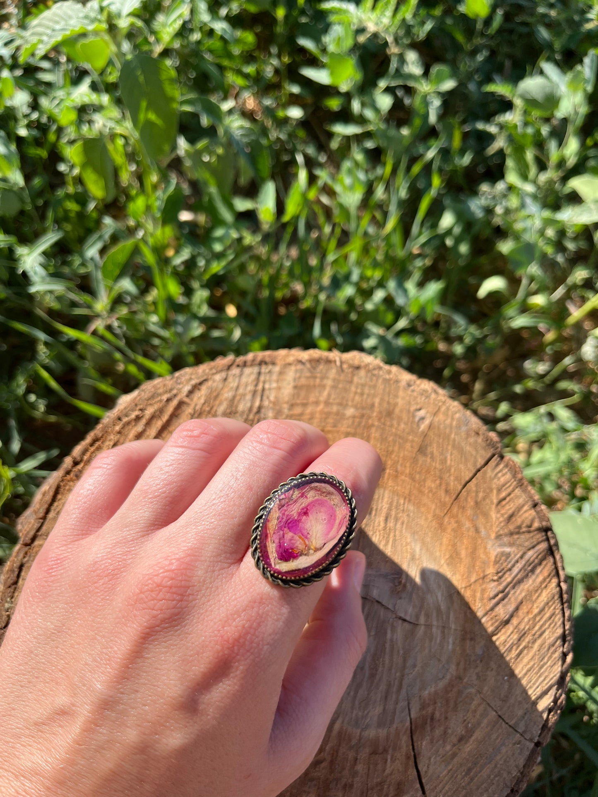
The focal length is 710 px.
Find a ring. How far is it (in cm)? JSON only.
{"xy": [304, 529], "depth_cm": 16.1}
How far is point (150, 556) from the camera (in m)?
0.162
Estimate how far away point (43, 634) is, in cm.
16.3
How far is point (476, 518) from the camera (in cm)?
20.0
